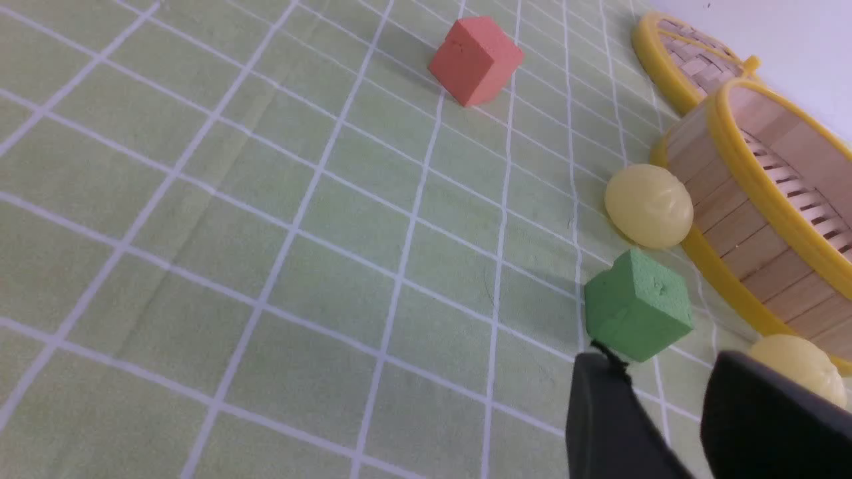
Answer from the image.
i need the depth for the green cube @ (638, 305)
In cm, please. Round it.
Relative to the camera, the green cube @ (638, 305) sits at a depth of 27 cm.

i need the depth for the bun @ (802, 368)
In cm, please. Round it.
Relative to the camera, the bun @ (802, 368) sits at a depth of 31 cm.

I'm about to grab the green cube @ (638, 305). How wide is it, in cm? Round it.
The real width of the green cube @ (638, 305) is roughly 5 cm.

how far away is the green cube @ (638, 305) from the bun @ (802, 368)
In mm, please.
The vector from the bun @ (802, 368) to the green cube @ (638, 305) has a length of 108 mm.

